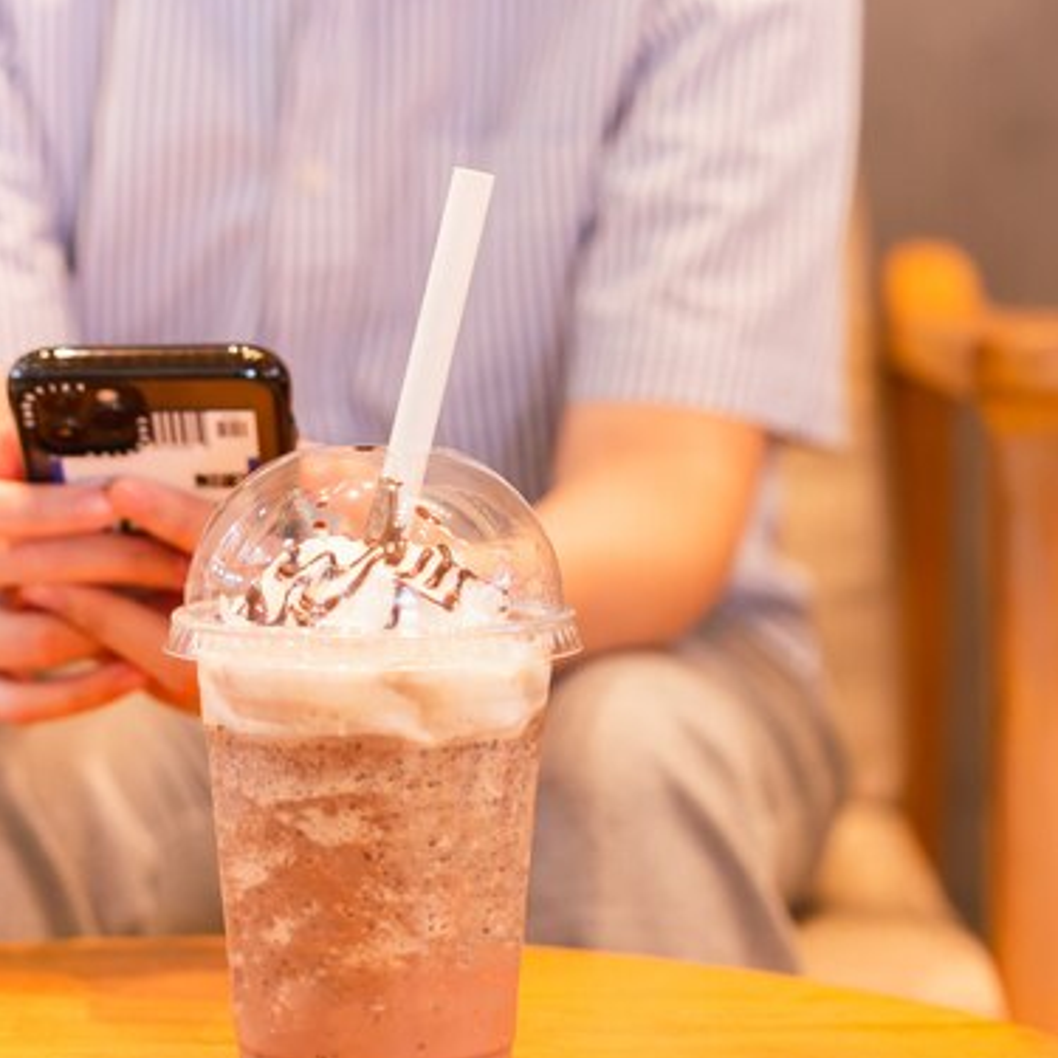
| width across the white paper straw | 0.4 inches |
| camera range to the clear dome lid | 33.5 inches |
| the white paper straw or the black smartphone farther away | the black smartphone |
| length of the clear dome lid | 3.5 inches |
